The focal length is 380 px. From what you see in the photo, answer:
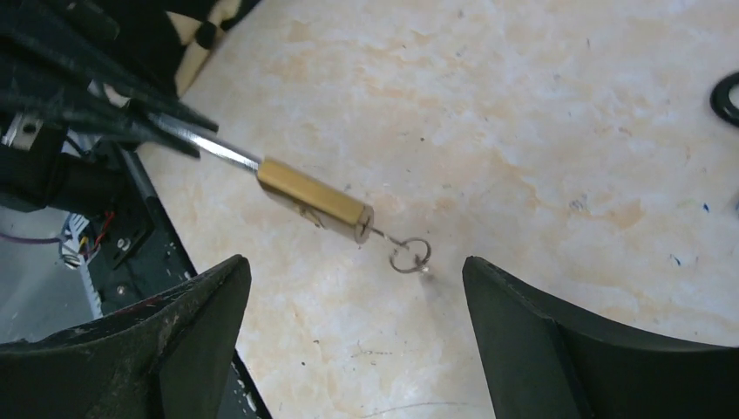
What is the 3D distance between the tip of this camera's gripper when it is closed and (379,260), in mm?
138

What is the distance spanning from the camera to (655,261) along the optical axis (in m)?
0.211

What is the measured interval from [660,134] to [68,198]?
0.533 meters

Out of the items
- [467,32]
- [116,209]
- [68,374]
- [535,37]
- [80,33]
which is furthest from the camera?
[116,209]

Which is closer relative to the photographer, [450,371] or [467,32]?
[450,371]

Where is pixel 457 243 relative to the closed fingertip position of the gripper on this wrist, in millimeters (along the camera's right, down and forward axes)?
(65, 2, 114)

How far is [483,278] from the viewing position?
0.419 ft

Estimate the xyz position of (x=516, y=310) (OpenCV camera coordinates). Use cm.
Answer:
(3.9, 2.6, 10.0)

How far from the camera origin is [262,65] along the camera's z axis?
41.0 cm

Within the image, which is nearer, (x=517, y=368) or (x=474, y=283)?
(x=517, y=368)

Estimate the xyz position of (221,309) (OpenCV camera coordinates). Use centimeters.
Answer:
(-4.6, 3.0, 11.8)

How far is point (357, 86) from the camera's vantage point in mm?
343

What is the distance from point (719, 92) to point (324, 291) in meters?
0.284

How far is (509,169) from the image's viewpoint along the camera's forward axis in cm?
26.2

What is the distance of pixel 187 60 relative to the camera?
1.465 feet

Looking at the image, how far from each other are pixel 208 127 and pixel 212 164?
24.6cm

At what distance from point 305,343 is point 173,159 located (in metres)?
0.278

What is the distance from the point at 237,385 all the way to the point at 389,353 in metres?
0.137

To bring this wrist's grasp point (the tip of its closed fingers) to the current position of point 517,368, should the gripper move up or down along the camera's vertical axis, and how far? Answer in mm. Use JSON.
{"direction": "down", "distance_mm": 21}

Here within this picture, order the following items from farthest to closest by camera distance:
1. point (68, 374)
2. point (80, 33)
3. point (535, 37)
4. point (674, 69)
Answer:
1. point (535, 37)
2. point (674, 69)
3. point (80, 33)
4. point (68, 374)

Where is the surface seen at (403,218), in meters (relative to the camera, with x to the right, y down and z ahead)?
(0.026, 0.005, 0.286)

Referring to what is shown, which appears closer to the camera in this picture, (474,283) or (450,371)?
(474,283)

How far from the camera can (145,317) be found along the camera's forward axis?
85 mm

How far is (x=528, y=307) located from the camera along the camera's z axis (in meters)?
0.094

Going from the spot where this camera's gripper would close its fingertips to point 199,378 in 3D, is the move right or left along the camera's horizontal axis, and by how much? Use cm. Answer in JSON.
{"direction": "left", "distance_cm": 4.3}

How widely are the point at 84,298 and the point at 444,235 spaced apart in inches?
16.48

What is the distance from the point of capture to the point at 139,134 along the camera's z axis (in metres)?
0.162
